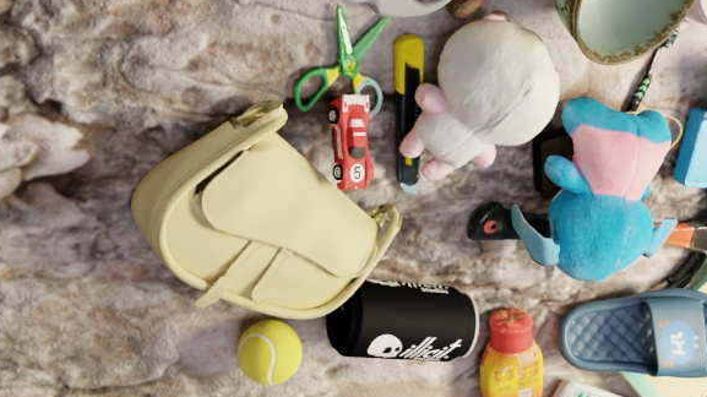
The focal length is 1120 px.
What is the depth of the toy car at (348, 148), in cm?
108.4
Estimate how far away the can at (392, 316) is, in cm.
117.9
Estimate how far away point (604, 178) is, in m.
1.13
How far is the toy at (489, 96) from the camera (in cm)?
111.4
